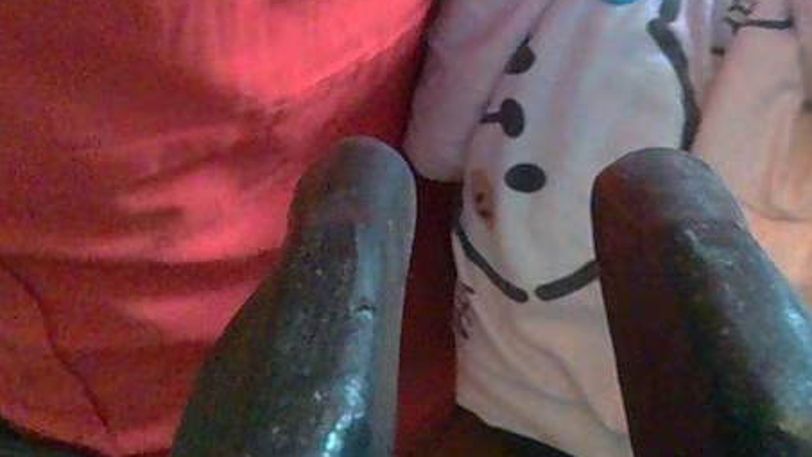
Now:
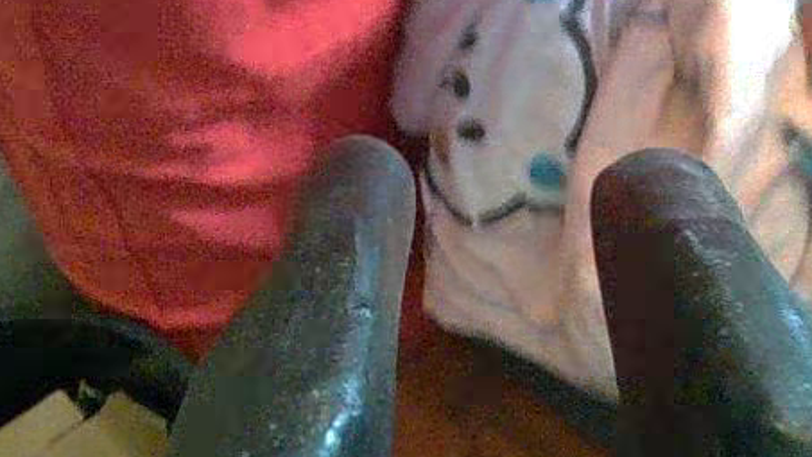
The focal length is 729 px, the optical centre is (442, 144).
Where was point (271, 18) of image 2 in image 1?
[274, 19]
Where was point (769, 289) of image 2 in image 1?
on the gripper
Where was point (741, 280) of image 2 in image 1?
on the gripper
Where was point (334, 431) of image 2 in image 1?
on the gripper
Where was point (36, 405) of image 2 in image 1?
out of view
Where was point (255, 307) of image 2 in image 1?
on the gripper
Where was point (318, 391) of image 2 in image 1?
on the gripper
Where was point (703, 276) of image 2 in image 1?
on the gripper
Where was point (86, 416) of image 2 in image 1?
out of view
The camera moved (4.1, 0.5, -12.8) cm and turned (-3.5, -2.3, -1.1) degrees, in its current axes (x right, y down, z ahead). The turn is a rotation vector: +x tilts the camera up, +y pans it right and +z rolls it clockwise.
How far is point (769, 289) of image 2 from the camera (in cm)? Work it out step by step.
Same point in image 1: it moves with the camera, so can't triangulate
Estimated depth ≈ 6.8 cm
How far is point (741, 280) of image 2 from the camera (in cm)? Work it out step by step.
Same point in image 1: it moves with the camera, so can't triangulate
Estimated depth ≈ 6.9 cm
